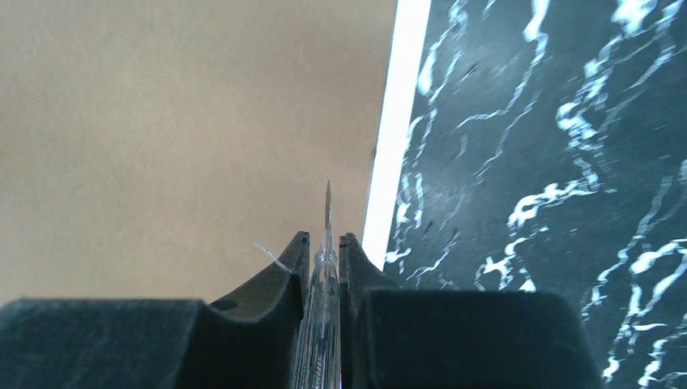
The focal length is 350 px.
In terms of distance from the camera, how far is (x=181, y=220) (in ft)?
0.865

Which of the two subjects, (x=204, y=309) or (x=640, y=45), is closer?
(x=204, y=309)

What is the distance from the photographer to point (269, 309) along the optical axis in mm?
66

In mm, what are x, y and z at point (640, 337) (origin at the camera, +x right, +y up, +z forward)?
(253, -119, 297)

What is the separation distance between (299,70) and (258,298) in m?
0.178

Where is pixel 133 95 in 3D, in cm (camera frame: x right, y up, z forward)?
(-14.1, 6.9, 23.3)

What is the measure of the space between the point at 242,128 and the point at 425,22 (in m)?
0.137

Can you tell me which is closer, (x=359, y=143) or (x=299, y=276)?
(x=299, y=276)

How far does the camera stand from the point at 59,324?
1.25 inches

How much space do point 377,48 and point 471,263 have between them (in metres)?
0.180

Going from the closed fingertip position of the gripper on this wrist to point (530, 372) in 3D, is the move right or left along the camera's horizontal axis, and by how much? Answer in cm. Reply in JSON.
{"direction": "right", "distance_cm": 2.4}

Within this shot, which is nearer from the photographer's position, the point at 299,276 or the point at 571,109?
the point at 299,276

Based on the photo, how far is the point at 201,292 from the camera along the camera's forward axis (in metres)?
0.286

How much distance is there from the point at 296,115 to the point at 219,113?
0.171 feet

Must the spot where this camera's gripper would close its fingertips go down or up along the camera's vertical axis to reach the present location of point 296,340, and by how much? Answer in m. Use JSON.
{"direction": "down", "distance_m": 0.019}

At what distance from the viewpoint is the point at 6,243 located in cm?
27.9

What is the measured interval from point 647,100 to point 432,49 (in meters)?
0.148

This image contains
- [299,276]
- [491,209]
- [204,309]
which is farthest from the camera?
[491,209]

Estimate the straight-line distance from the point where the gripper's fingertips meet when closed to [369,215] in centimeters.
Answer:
11.2

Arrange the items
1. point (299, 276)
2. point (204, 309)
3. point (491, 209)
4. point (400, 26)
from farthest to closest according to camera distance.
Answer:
point (491, 209)
point (400, 26)
point (299, 276)
point (204, 309)

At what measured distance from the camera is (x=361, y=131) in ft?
0.765

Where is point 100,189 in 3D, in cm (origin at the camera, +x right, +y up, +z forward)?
(-18.2, 0.7, 25.9)

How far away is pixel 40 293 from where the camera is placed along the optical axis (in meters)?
0.296

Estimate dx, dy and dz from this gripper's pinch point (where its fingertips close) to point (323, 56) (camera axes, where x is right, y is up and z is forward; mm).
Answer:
(-5, 106, 69)

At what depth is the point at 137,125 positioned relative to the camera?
24.0 cm

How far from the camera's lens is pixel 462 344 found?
0.101ft

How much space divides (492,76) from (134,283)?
31.5 centimetres
